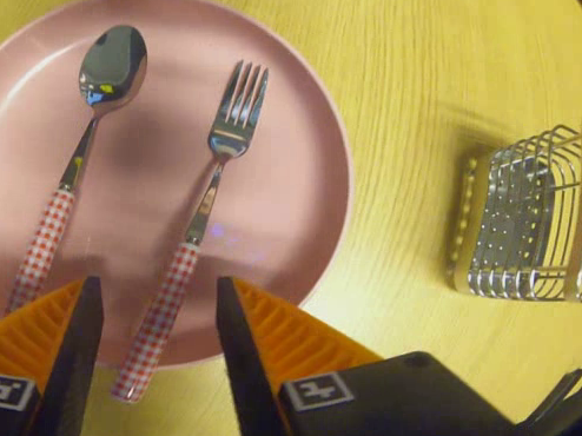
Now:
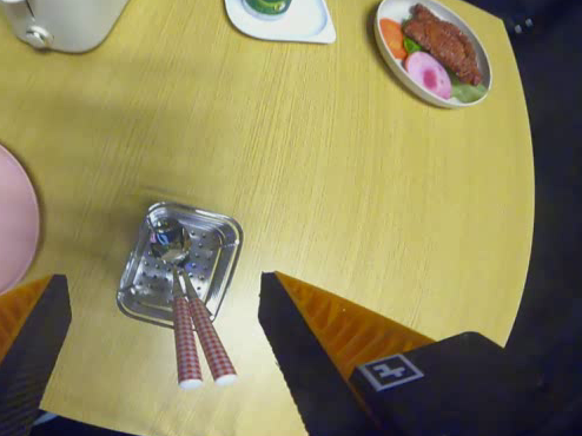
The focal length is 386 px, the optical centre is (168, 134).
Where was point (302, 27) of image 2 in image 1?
out of view
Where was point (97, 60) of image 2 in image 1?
out of view
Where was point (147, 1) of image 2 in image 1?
out of view
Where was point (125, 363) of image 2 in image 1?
hidden
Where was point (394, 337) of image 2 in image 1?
on the gripper
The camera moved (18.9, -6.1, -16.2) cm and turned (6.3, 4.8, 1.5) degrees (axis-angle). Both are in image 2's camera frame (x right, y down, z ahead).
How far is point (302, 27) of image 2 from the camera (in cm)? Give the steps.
Match in image 1: out of view, so can't triangulate
Depth by eye ≈ 45.3 cm
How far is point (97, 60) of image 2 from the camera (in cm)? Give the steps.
Match in image 1: out of view, so can't triangulate
Depth by eye ≈ 44.8 cm
